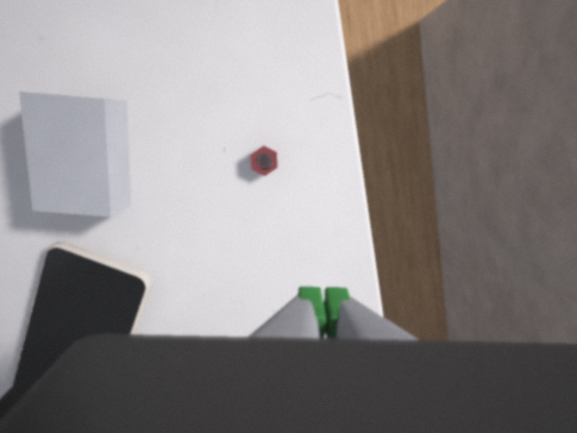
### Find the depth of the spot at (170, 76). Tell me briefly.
Roughly 22.6 centimetres.

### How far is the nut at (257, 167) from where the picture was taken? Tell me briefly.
Roughly 23.1 centimetres from the viewpoint.

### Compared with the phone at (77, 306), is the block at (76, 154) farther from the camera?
No.

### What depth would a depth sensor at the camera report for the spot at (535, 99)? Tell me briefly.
It's about 59.9 centimetres away.

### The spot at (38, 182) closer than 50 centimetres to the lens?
Yes.

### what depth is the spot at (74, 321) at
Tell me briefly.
About 26.3 centimetres.

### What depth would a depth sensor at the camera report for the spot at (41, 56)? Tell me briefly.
The spot at (41, 56) sits about 22.5 centimetres away.

